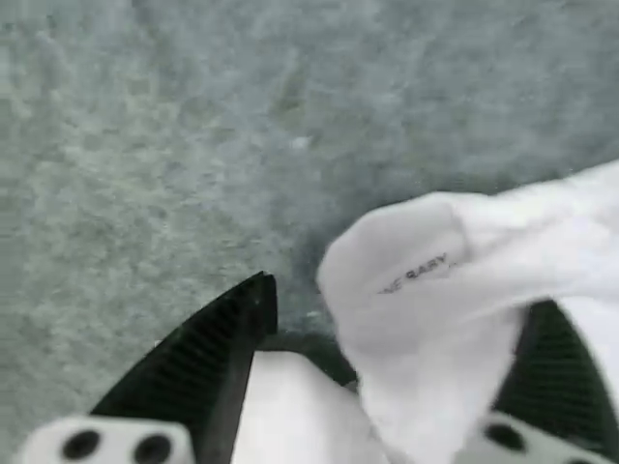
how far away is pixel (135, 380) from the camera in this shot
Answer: Maybe 3.5in.
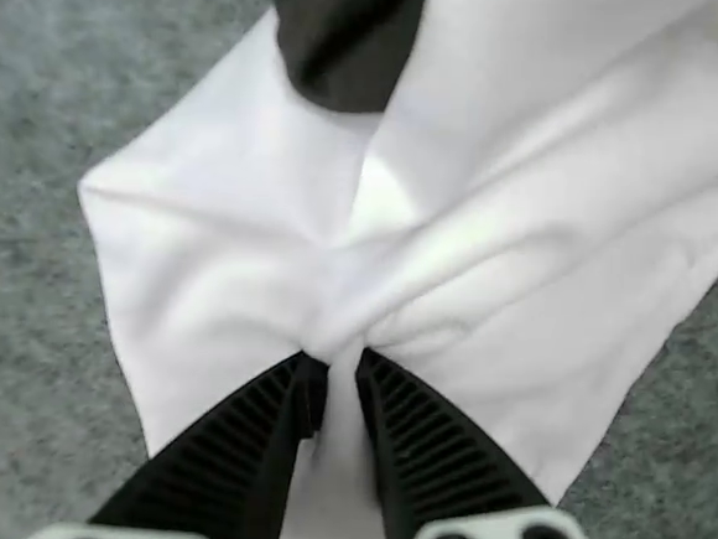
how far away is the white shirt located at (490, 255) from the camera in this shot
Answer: Maybe 3.9in.
